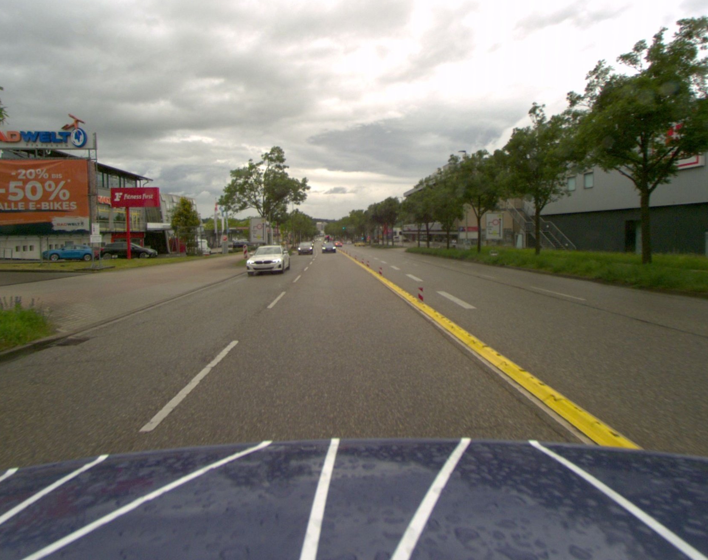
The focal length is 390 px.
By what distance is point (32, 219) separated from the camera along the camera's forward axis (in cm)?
1847

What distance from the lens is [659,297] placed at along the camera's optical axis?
12.4m

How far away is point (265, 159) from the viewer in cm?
3144

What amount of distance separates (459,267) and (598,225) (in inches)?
856

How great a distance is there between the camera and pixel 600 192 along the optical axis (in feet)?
120

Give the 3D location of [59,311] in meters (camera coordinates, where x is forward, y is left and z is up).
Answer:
(9.54, 7.48, -0.77)

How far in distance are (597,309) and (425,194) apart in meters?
35.5

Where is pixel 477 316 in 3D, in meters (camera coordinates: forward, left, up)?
(8.62, -2.64, -0.75)

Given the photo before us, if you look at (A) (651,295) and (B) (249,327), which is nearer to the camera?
(B) (249,327)

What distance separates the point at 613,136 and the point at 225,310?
45.7ft

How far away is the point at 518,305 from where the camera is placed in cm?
1014

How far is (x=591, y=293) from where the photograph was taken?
1275 cm

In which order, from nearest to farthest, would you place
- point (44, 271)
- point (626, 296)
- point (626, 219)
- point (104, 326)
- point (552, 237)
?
point (104, 326) → point (626, 296) → point (44, 271) → point (626, 219) → point (552, 237)

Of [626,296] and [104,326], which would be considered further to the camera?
[626,296]

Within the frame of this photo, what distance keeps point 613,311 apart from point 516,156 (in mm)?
13980

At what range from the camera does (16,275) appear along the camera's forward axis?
1680 cm

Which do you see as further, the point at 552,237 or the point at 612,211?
the point at 552,237

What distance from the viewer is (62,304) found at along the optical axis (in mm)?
10307

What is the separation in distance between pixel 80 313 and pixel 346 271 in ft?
42.9

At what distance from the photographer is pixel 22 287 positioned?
13.3 m

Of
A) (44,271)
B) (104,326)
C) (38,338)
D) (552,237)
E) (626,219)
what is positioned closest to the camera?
(38,338)

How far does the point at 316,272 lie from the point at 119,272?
10.2 m

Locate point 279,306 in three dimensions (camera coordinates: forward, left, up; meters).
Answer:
(10.14, 1.99, -0.68)
